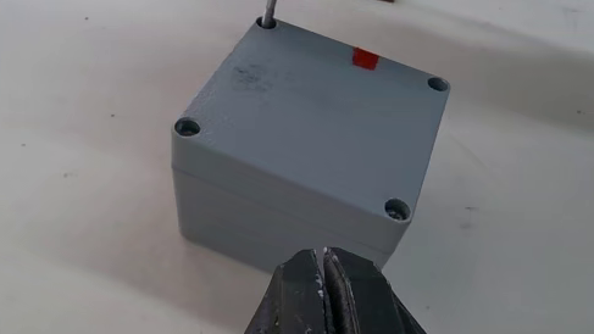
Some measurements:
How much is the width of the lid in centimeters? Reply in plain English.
Maybe 7.4 cm.
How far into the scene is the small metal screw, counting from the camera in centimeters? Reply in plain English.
Close to 17.4 cm.
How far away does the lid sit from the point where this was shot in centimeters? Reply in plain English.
15.1 cm.
